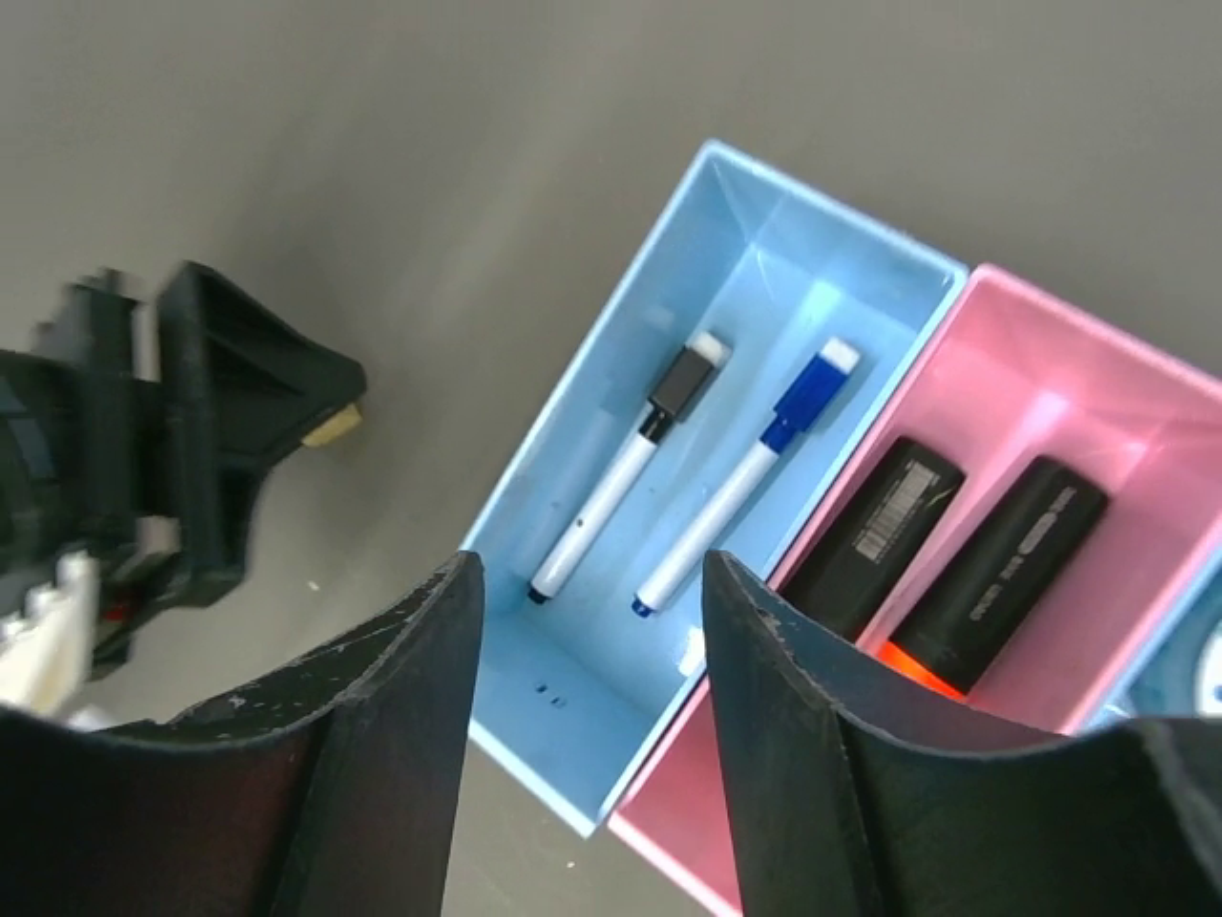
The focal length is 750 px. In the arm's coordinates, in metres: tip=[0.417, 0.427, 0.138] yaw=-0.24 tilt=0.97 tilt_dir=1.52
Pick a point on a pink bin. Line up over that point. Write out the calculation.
Pink bin: pixel (1024, 377)
Going straight down, the gripper lands at: (681, 546)
Offset right in the image ≈ 0.106 m
Offset up in the image ≈ 0.054 m
Image right, in the arm's axes = (cos(yaw), sin(yaw)) = (cos(-0.24), sin(-0.24)) = (0.971, -0.238)
Image up, in the arm's axes = (-sin(yaw), cos(yaw)) = (0.238, 0.971)
Move = offset right × image right + offset up × image up = 0.106 × (0.971, -0.238) + 0.054 × (0.238, 0.971) = (0.116, 0.027) m
New position = tip + move = (0.417, 0.427) + (0.116, 0.027) = (0.533, 0.454) m
Distance to move = √(0.116² + 0.027²) = 0.119 m
Lined up already (within 0.02 m)? 0.119 ≥ 0.02, so no
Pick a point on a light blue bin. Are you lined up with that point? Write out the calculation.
Light blue bin: pixel (753, 258)
Going straight down, the gripper lands at: (681, 546)
Offset right in the image ≈ 0.024 m
Offset up in the image ≈ 0.099 m
Image right, in the arm's axes = (cos(yaw), sin(yaw)) = (cos(-0.24), sin(-0.24)) = (0.971, -0.238)
Image up, in the arm's axes = (-sin(yaw), cos(yaw)) = (0.238, 0.971)
Move = offset right × image right + offset up × image up = 0.024 × (0.971, -0.238) + 0.099 × (0.238, 0.971) = (0.047, 0.090) m
New position = tip + move = (0.417, 0.427) + (0.047, 0.090) = (0.464, 0.517) m
Distance to move = √(0.047² + 0.090²) = 0.102 m
Lined up (within 0.02 m)? 0.102 ≥ 0.02, so no
